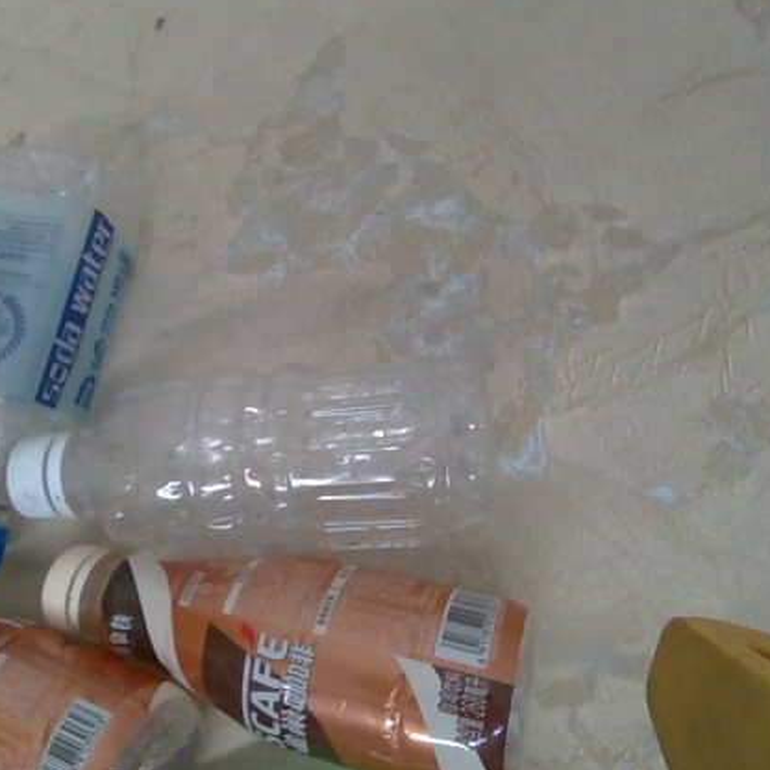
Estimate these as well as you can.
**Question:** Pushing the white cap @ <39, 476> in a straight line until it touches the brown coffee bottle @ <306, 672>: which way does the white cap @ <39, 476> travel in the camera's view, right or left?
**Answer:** Right.

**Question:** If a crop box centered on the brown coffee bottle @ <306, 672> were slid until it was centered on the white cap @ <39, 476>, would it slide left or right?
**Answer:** Left.

